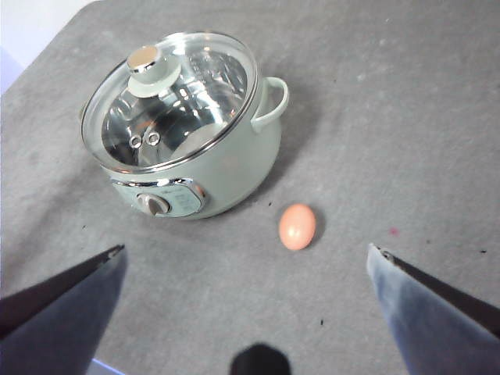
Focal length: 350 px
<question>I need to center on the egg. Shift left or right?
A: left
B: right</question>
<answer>B</answer>
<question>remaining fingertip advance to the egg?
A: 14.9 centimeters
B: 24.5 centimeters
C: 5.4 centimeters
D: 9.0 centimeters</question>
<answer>B</answer>
